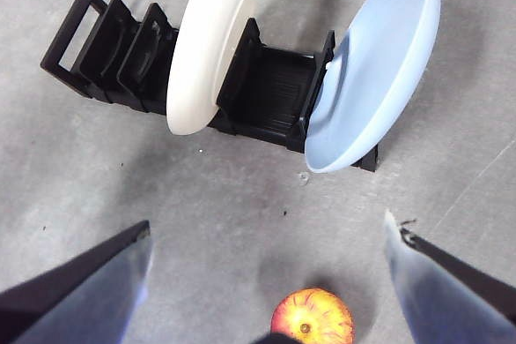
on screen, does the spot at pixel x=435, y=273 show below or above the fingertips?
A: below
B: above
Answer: A
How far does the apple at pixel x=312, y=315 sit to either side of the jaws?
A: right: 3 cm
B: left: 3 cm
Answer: A
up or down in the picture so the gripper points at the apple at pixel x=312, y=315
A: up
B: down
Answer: B
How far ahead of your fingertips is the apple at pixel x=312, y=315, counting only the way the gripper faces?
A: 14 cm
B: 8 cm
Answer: A
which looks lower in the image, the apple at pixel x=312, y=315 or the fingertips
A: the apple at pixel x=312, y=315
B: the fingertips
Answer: A
